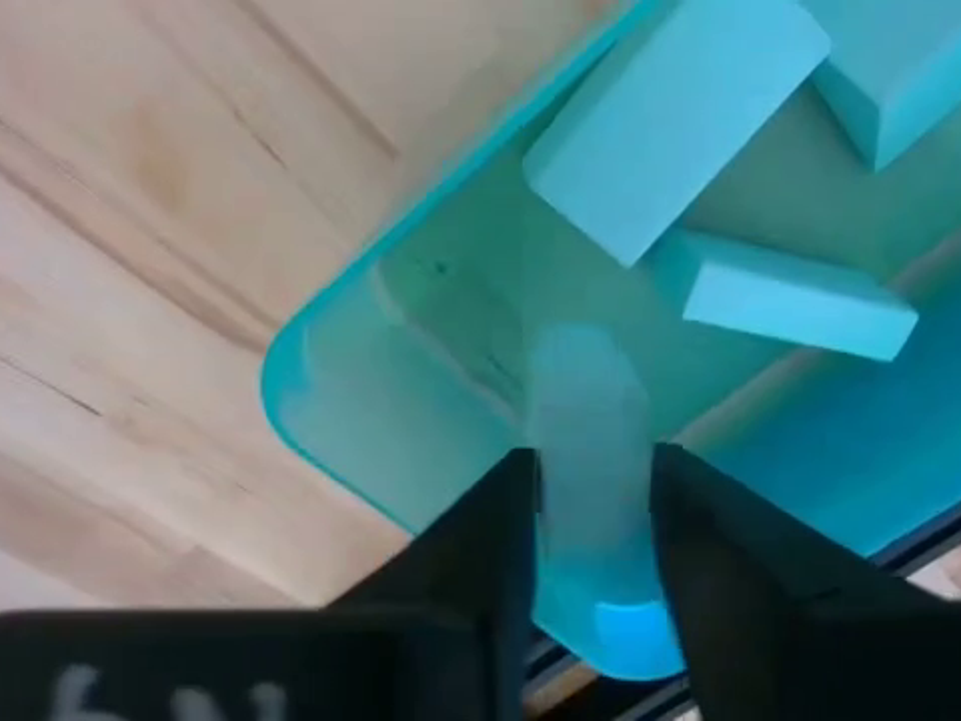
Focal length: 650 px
1. Which sideways direction, left or right, would bring the gripper nearer to the light blue block at (897, 77) as the camera sees it?
right
2. When adding a border on one side to centre the teal tray at (867, 441), which side is left without a border, left or right?
left
